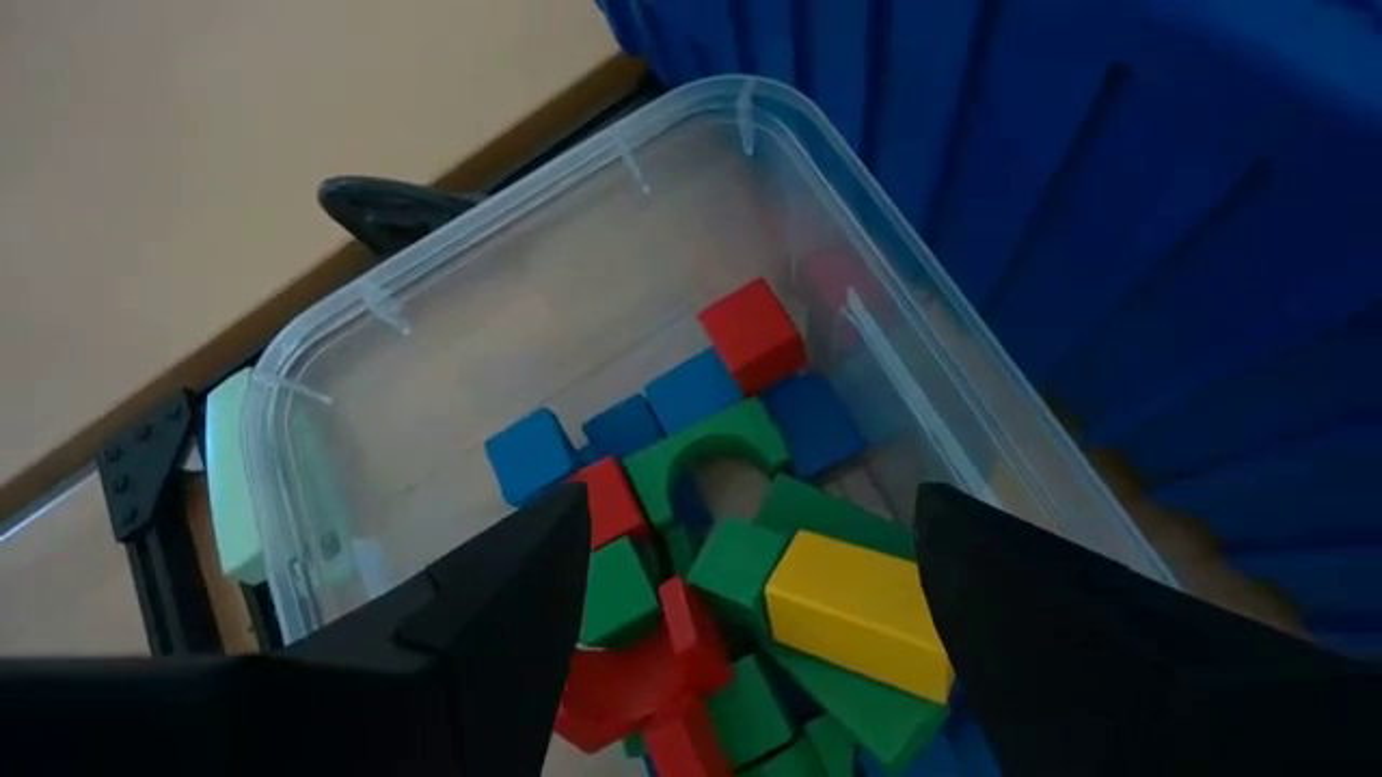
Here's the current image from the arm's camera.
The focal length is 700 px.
deeper of the green arch and the yellow block: The green arch
foreground pick, the red cube vs the tub: The tub
the red cube width: 3 cm
